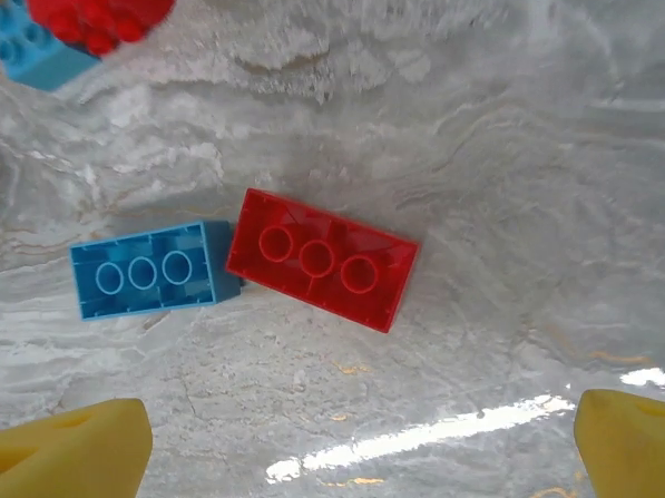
In the direction the gripper is pointing, how far off is the loose red brick at (320, 260)? Tell me briefly. -> 6.8 cm in the pointing direction.
Before approaching the loose red brick at (320, 260), how far must I move horizontally and vertically to be lined up? Tell me briefly. -> 1.4 cm left and 0.3 cm up should do it.
Where is the blue brick at (143, 271) left-right relative to the gripper fingers, and how far? Tell me briefly. -> Approximately 8.6 cm left.
